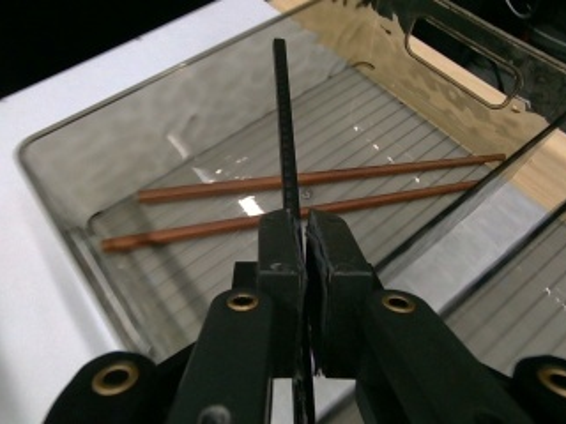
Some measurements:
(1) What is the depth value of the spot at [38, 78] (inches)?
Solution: The spot at [38, 78] sits about 13.4 in away.
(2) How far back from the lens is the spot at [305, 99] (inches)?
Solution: Around 11.9 in.
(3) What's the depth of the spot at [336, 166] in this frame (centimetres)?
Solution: The camera is 26.9 cm from the spot at [336, 166].
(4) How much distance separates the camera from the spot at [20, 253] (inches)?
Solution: Somewhere near 9.2 in.
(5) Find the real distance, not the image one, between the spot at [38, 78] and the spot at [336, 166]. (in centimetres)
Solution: Somewhere around 29.0 cm.
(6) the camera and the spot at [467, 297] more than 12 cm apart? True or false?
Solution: true
